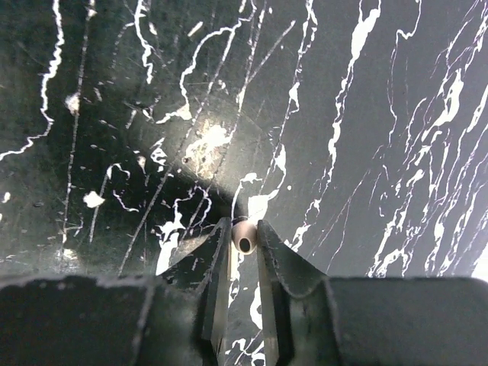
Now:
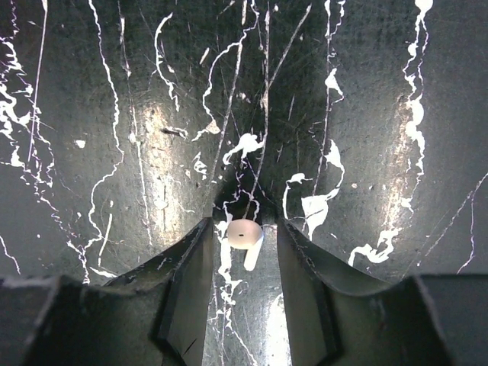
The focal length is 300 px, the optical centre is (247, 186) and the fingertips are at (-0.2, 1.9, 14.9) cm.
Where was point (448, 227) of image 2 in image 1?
[334, 223]
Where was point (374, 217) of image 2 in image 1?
[295, 216]
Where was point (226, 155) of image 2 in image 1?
[191, 146]
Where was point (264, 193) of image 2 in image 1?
[219, 191]
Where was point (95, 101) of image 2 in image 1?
[20, 34]
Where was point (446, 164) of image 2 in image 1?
[343, 175]
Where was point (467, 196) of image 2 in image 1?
[347, 199]
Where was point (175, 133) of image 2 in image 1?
[138, 109]
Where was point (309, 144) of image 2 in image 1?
[266, 146]
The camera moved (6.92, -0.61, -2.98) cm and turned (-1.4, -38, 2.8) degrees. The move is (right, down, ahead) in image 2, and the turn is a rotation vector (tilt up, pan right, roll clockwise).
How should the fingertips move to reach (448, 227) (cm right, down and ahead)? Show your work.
In image 1: (334, 223)
Lens distortion: small
Without the rotation = (334, 223) rotated by (1.4, 38, -2.8) degrees = (665, 222)
Parallax in x = 665 - 448 = 217 px
Pixels from centre = 665 - 247 = 418 px
Depth = (focal length * move right - pixels from centre * move ahead) / parallax = (300 * 6.92 - 418 * (-2.98)) / 217 = (2076 - (-1245.64)) / 217 = 3321.64 / 217 = 15.3 cm
Right of the camera = (x - centre x) * depth / focal length = (448 - 247) * 15.3 / 300 = 10.3 cm
Down from the camera = (y - centre y) * depth / focal length = (227 - 186) * 15.3 / 300 = 2.1 cm
From the fingertips = (right, down, depth) - fingertips = (10.3, 2.1, 15.3) - (-0.2, 1.9, 14.9) = (10.5, 0.2, 0.4) cm
Would the fingertips close on that exact spot? no
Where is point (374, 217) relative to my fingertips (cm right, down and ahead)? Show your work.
In image 1: (295, 216)
Lens distortion: small
Without the rotation = (295, 216) rotated by (1.4, 38, -2.8) degrees = (571, 210)
Parallax in x = 571 - 374 = 197 px
Pixels from centre = 571 - 247 = 324 px
Depth = (focal length * move right - pixels from centre * move ahead) / parallax = (300 * 6.92 - 324 * (-2.98)) / 197 = (2076 - (-965.52)) / 197 = 3041.52 / 197 = 15.4 cm
Right of the camera = (x - centre x) * depth / focal length = (374 - 247) * 15.4 / 300 = 6.5 cm
Down from the camera = (y - centre y) * depth / focal length = (217 - 186) * 15.4 / 300 = 1.6 cm
From the fingertips = (right, down, depth) - fingertips = (6.5, 1.6, 15.4) - (-0.2, 1.9, 14.9) = (6.7, -0.3, 0.5) cm
Would the fingertips close on that exact spot? no
